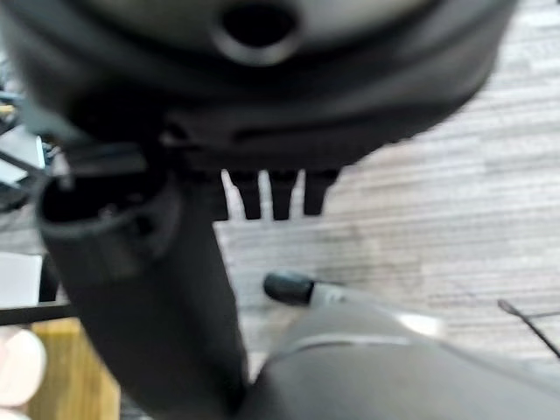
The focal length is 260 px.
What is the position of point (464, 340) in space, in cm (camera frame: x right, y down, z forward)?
(34.5, 22.3, 48.4)

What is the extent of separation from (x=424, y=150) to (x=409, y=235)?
187 millimetres

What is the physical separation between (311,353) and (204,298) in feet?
0.185

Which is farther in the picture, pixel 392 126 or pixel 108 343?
pixel 108 343

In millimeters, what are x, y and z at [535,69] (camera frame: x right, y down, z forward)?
(559, -325, 554)

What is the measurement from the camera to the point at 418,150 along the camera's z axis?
56.4 centimetres

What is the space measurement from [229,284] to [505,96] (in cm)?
73.7

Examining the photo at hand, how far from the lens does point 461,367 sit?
105 mm

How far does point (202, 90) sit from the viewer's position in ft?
0.159

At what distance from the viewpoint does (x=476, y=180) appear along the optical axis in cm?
53.5

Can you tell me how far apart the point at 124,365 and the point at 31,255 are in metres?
0.743

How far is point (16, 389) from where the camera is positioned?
310mm

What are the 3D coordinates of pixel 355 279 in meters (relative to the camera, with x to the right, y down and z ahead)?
(0.161, 0.123, 0.540)

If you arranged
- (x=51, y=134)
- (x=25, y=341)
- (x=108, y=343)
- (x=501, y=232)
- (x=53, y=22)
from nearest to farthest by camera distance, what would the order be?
(x=53, y=22)
(x=51, y=134)
(x=108, y=343)
(x=25, y=341)
(x=501, y=232)

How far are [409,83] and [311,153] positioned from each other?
0.082 ft

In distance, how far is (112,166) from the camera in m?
0.068

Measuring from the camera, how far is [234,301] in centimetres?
11.0

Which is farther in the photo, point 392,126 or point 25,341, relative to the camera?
point 25,341

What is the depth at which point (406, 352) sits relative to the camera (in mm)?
113

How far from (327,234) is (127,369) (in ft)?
1.650

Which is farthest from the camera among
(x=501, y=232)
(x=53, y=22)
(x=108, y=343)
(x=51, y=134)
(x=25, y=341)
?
(x=501, y=232)

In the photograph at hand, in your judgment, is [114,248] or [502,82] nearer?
[114,248]

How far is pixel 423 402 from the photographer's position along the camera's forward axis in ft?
0.278
